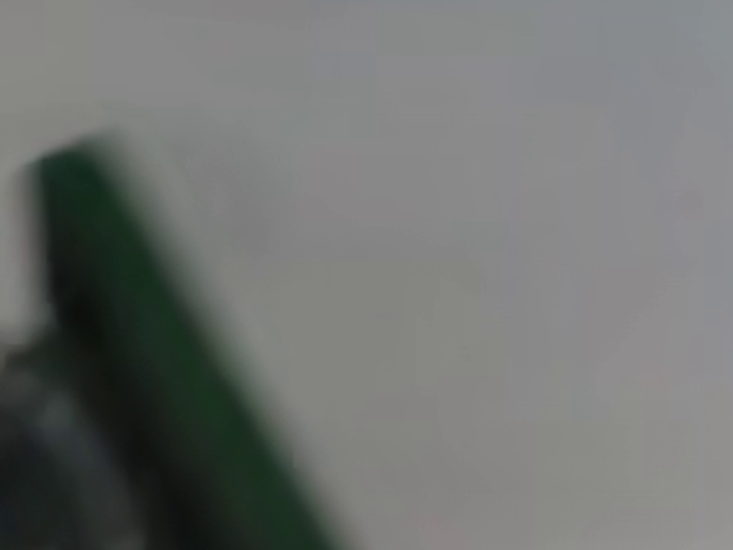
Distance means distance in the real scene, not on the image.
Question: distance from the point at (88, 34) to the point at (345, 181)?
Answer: 0.080 m

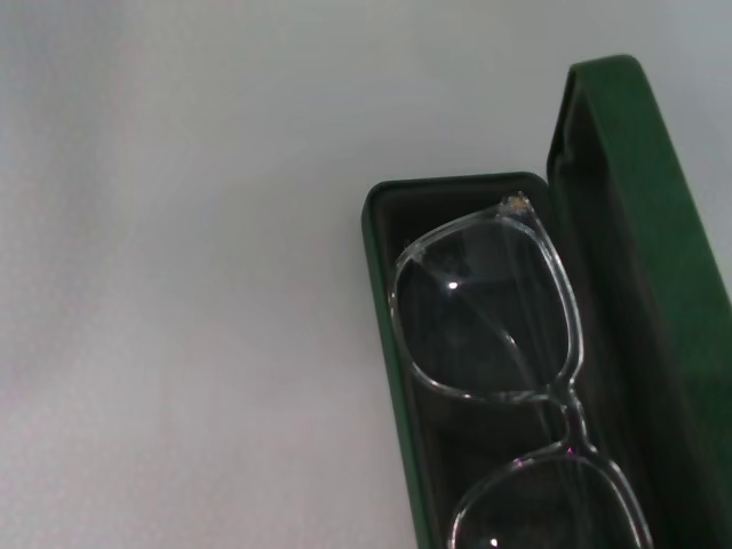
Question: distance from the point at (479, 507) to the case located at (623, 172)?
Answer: 0.102 m

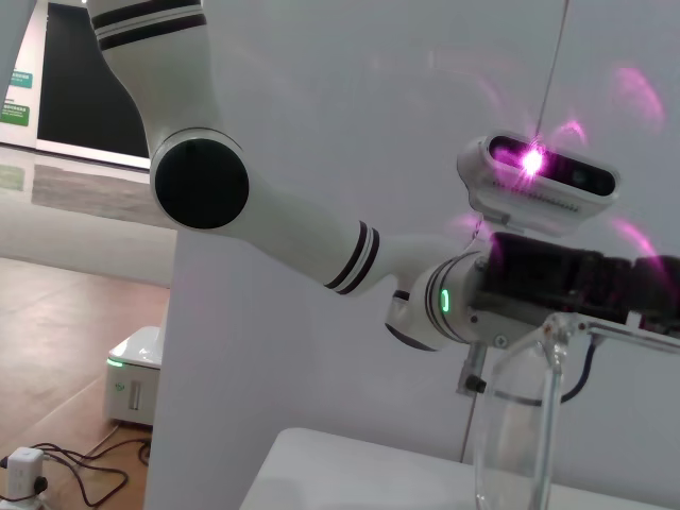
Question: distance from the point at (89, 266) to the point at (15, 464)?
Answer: 2.644 m

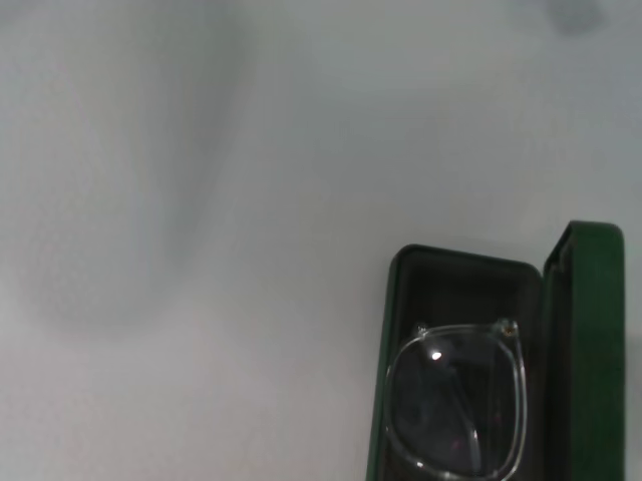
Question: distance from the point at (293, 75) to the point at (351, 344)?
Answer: 0.132 m

